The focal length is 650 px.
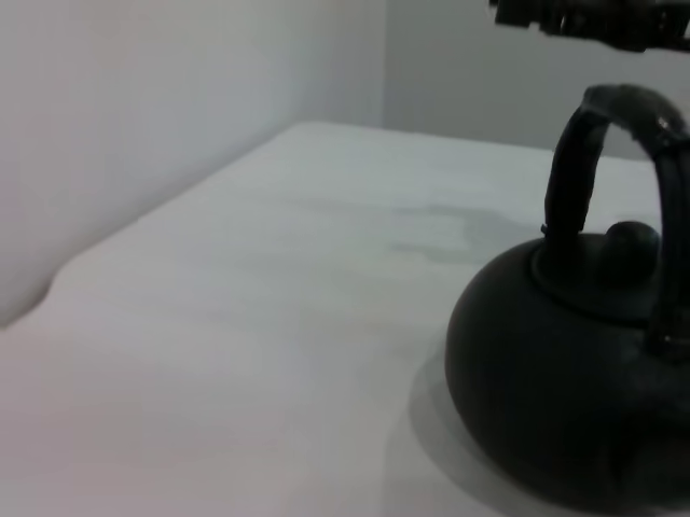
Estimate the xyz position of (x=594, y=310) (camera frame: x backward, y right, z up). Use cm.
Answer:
(-24.5, 9.5, -1.8)

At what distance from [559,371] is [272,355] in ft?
0.565

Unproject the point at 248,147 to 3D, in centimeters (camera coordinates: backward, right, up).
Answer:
(-64.7, -8.8, 11.3)

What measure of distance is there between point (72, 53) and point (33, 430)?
9.45 inches

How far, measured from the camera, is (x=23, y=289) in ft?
1.423

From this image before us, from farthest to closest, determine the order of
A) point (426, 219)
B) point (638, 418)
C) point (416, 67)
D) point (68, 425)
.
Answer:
point (416, 67), point (426, 219), point (68, 425), point (638, 418)

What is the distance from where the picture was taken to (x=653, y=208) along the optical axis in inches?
21.21

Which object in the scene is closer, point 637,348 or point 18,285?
point 637,348

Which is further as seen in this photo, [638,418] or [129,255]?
[129,255]

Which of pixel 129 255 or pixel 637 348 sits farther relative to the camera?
pixel 129 255

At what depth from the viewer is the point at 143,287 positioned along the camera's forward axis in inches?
16.95

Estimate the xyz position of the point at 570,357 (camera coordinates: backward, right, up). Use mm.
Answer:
(-240, 85, -35)

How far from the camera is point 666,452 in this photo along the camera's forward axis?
0.220 meters

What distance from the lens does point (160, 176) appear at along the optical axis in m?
0.533

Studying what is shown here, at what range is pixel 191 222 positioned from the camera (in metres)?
0.512

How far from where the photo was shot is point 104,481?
29.0cm

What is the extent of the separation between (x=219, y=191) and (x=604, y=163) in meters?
0.362

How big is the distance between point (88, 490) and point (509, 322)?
192 millimetres

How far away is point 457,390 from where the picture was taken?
28.2 cm

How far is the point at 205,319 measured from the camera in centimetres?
39.9

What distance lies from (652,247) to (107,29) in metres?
0.367

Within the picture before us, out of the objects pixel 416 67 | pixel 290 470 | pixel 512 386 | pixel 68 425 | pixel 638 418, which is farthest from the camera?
pixel 416 67

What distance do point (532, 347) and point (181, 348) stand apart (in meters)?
0.204
